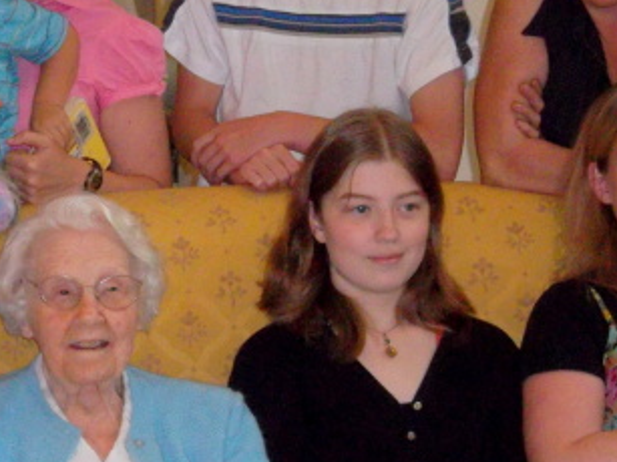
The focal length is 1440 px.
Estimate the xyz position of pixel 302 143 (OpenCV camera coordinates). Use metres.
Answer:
(-0.01, -0.15, 2.45)

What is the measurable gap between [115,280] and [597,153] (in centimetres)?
80

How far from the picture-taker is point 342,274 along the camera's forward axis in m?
2.18

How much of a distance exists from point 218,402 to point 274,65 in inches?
31.5

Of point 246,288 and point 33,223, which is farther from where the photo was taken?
point 246,288

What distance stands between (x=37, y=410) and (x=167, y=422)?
179 millimetres

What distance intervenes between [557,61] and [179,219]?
769 mm

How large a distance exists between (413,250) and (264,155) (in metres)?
0.40

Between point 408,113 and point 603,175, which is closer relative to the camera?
point 603,175

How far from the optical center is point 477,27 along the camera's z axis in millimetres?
3869

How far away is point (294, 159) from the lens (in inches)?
96.7

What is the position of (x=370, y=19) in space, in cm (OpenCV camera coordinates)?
(11, -38, 256)

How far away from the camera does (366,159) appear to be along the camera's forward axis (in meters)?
2.14

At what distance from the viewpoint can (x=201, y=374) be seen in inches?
92.8

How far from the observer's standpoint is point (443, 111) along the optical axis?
2550 millimetres

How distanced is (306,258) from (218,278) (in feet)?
0.73

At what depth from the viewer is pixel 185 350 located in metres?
2.35

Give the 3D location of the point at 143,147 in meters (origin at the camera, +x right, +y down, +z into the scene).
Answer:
(-0.29, -0.15, 2.53)

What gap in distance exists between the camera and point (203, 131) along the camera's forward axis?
264cm

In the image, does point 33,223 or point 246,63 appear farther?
point 246,63

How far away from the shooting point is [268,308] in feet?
7.29
